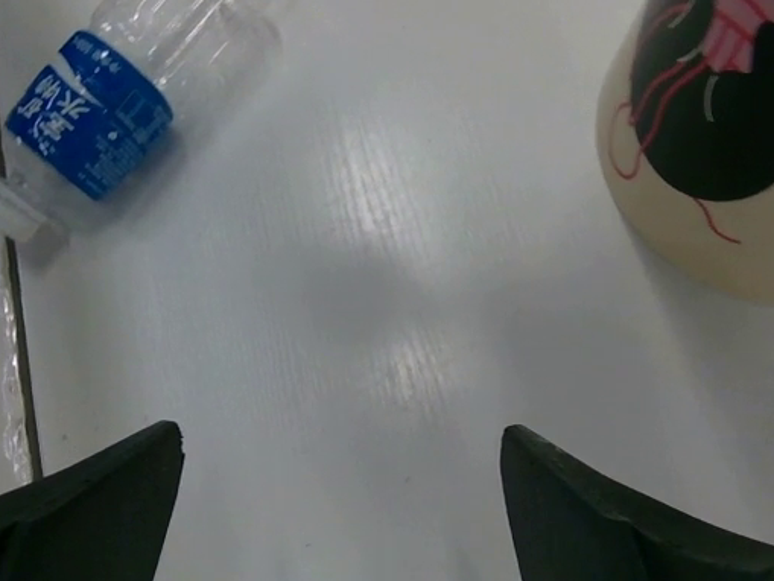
left or right from the jaws to the bottle located at column 160, row 44 ... Left
approach-axis distance from the jaw tips to the bottle located at column 160, row 44 ... 30.8 centimeters
